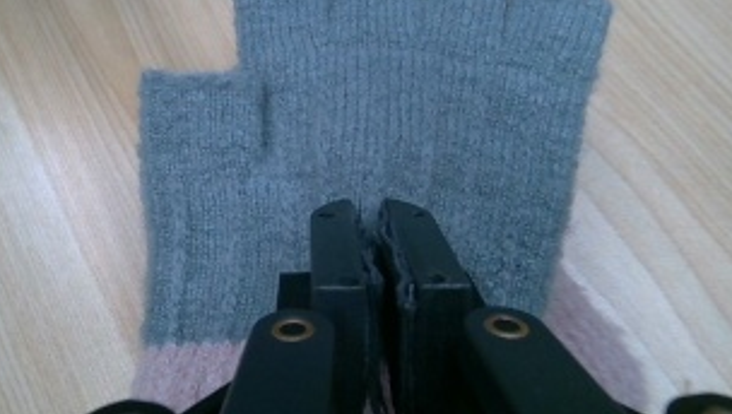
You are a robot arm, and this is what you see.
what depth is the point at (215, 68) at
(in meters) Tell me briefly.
Around 0.186 metres.
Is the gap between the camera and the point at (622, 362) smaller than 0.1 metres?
No
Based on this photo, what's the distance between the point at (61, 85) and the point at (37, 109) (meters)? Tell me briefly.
Looks like 0.012 metres.
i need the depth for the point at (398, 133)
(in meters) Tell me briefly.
0.134 metres or so.
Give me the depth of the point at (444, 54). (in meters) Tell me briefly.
0.133 metres, roughly.
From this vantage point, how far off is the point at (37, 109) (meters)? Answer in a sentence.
I'd estimate 0.178 metres.
